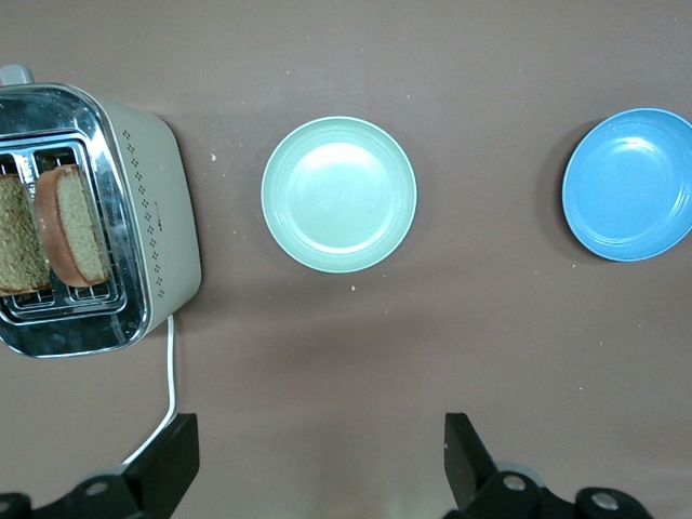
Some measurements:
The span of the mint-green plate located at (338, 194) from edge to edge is 19.9 cm.
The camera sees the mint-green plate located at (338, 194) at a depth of 54.9 cm.
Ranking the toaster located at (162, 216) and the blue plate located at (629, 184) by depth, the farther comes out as the blue plate.
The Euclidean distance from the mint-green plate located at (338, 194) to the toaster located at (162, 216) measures 21.7 cm.
